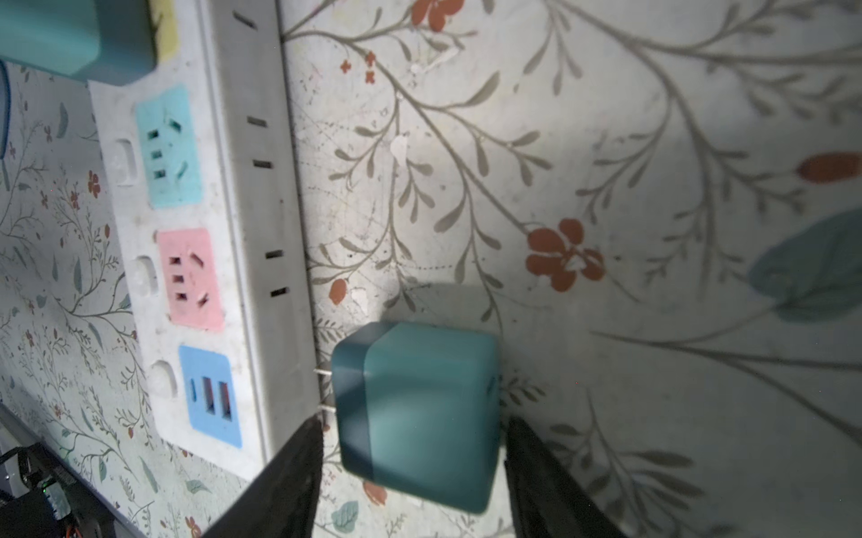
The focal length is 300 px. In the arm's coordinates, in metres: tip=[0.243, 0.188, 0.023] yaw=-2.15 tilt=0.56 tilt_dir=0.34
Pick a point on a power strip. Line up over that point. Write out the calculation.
Power strip: pixel (195, 126)
Spot straight below the gripper: (412, 434)
Error right in the image ≈ -0.066 m
Error up in the image ≈ 0.090 m
Image right, in the arm's axes = (cos(yaw), sin(yaw)) = (cos(-2.15), sin(-2.15)) = (-0.547, -0.837)
Image up, in the arm's axes = (-sin(yaw), cos(yaw)) = (0.837, -0.547)
Move = error right × image right + error up × image up = -0.066 × (-0.547, -0.837) + 0.090 × (0.837, -0.547) = (0.111, 0.006) m
Target = tip + move = (0.243, 0.188) + (0.111, 0.006) = (0.354, 0.194) m
Distance to move = √(0.111² + 0.006²) = 0.111 m
Already lined up (within 0.02 m)? 0.111 ≥ 0.02, so no
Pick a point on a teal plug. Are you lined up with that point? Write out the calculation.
Teal plug: pixel (414, 376)
Spot straight below the gripper: (412, 434)
Error right in the image ≈ 0.007 m
Error up in the image ≈ 0.025 m
Image right, in the arm's axes = (cos(yaw), sin(yaw)) = (cos(-2.15), sin(-2.15)) = (-0.547, -0.837)
Image up, in the arm's axes = (-sin(yaw), cos(yaw)) = (0.837, -0.547)
Move = error right × image right + error up × image up = 0.007 × (-0.547, -0.837) + 0.025 × (0.837, -0.547) = (0.017, -0.020) m
Target = tip + move = (0.243, 0.188) + (0.017, -0.020) = (0.260, 0.168) m
Distance to move = √(0.017² + (-0.020)²) = 0.026 m
Lined up (within 0.02 m)? 0.026 ≥ 0.02, so no
